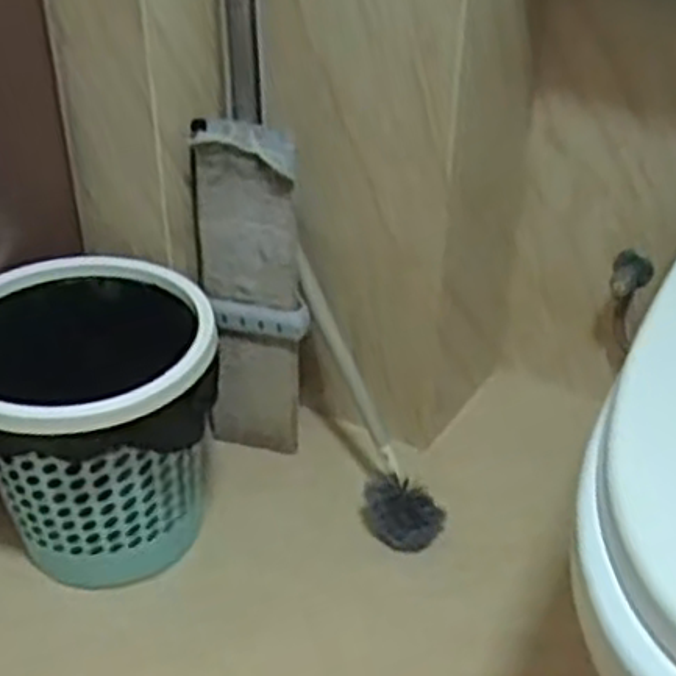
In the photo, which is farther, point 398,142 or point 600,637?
point 398,142

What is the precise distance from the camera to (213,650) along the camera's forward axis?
3.407 ft

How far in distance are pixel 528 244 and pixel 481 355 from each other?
0.498 feet

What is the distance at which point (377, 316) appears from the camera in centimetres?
117.7

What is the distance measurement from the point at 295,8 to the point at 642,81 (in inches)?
15.15

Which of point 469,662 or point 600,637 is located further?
point 469,662

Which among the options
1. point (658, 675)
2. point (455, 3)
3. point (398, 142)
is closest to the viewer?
point (658, 675)

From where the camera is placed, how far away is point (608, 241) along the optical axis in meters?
1.228

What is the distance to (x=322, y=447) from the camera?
4.094ft

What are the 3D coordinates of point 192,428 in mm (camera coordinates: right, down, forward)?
(-143, 90, 1011)

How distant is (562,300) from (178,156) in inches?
20.29

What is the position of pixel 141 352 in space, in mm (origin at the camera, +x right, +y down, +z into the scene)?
(-215, 17, 1131)

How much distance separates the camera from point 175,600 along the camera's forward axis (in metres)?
1.084

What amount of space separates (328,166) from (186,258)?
0.192m

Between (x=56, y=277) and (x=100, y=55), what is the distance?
226 mm

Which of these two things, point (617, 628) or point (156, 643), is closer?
point (617, 628)

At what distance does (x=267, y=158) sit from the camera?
105.9 centimetres

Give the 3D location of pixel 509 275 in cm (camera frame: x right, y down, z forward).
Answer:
(22.2, -8.0, 130.5)

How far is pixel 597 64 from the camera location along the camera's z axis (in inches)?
45.04

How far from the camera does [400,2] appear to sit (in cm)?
100.3

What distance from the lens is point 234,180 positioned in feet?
3.567

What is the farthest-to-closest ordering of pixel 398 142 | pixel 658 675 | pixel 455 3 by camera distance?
pixel 398 142, pixel 455 3, pixel 658 675

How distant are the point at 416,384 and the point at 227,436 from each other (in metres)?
0.238
